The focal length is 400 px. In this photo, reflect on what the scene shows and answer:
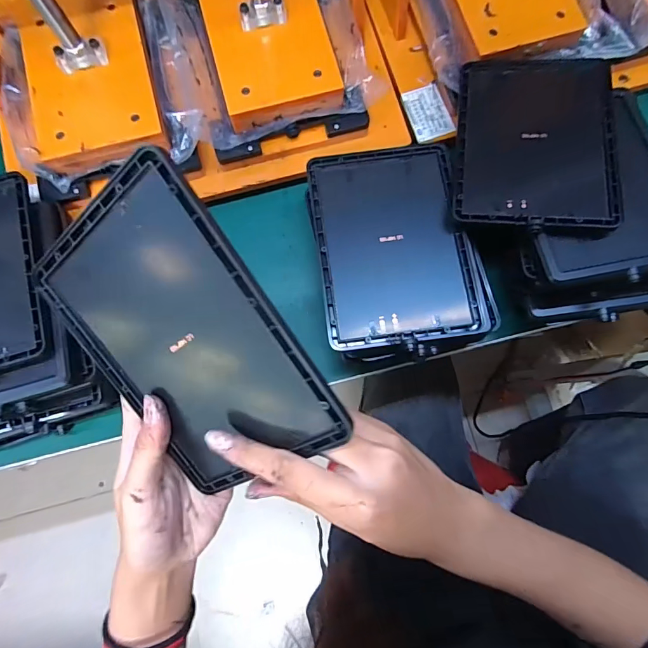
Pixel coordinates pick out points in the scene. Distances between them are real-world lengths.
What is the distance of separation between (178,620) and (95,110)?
1.316ft

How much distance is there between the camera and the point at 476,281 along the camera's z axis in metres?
0.317

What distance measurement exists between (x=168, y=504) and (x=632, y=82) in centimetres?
55.0

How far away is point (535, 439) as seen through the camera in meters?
0.823

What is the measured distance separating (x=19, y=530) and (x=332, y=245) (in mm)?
1269

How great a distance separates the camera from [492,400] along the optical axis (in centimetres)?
109.3

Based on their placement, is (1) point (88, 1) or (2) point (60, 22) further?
(1) point (88, 1)

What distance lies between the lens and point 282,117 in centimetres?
36.3

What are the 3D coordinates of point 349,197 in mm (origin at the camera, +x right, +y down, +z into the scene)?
(21, -104, 334)

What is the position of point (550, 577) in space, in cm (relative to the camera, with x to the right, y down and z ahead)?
(14.3, 16.0, 25.5)

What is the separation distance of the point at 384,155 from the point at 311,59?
0.108 m

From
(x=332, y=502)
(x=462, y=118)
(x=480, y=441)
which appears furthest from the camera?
(x=480, y=441)

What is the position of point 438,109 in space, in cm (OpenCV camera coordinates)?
(11.1, -20.8, 39.3)

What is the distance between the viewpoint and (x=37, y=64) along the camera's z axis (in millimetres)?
347

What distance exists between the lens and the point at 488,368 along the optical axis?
3.543 ft

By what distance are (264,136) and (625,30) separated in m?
0.335

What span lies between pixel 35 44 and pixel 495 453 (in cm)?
113.9

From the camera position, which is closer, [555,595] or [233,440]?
[233,440]

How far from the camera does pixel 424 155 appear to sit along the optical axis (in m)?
0.339

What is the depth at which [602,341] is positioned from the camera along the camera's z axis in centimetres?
96.5

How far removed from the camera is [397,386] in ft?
1.818

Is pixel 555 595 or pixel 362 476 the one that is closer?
pixel 362 476

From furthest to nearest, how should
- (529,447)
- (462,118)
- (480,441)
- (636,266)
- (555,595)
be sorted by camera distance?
(480,441)
(529,447)
(462,118)
(636,266)
(555,595)
